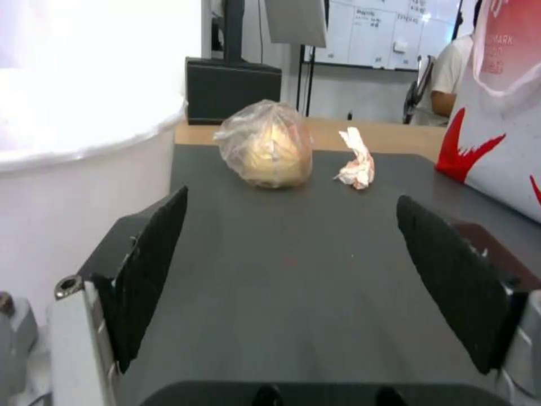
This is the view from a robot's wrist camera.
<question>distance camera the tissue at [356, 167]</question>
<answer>Roughly 37.7 cm</answer>
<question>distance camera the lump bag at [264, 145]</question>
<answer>Roughly 32.1 cm</answer>
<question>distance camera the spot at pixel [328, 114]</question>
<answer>Roughly 303.0 cm</answer>
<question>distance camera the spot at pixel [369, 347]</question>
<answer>Roughly 17.5 cm</answer>
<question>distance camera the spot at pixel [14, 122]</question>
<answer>Roughly 25.1 cm</answer>
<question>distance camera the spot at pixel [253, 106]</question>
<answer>Roughly 34.8 cm</answer>
